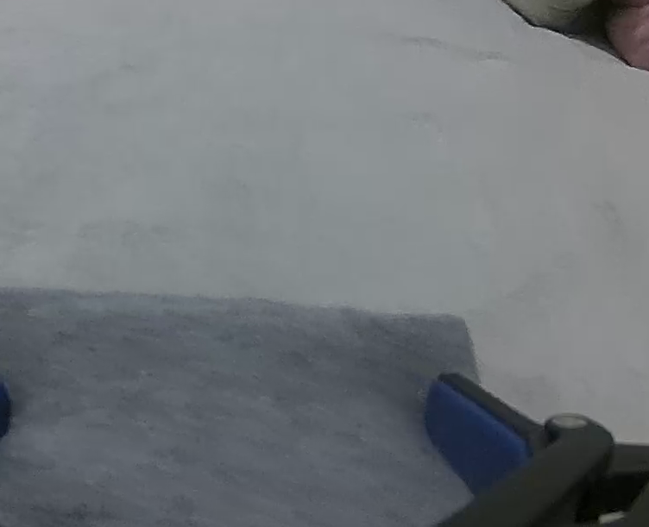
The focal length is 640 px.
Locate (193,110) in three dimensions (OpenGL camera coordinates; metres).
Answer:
(-0.066, 0.078, -0.317)

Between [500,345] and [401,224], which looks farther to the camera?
[401,224]

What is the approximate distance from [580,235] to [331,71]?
0.195 metres

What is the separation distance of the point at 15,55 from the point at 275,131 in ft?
0.725

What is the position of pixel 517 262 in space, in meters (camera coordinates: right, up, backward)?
(0.070, 0.000, -0.226)

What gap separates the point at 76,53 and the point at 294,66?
0.148 m

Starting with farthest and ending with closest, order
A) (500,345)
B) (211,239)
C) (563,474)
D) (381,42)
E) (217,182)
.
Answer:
(381,42) > (217,182) > (211,239) > (500,345) > (563,474)

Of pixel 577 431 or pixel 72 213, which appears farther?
pixel 72 213

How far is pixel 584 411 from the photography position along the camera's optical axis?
168 mm

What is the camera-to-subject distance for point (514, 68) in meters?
0.407

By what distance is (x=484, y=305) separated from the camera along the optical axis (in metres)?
0.205

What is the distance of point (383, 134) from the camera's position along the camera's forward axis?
306 mm

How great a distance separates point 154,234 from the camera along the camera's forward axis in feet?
0.737

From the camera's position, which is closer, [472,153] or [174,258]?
[174,258]

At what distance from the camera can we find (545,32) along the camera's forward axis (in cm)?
50.0

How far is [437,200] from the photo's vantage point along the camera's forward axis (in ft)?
0.845

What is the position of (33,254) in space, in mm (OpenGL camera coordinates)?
(-102, 2, -210)

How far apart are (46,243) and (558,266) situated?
18.6 cm

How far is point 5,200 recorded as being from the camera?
0.779ft

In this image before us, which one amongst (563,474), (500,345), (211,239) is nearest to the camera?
(563,474)

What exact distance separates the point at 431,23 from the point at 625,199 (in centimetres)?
27.6

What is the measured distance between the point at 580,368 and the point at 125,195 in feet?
0.590

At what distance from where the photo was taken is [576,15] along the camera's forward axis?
504mm
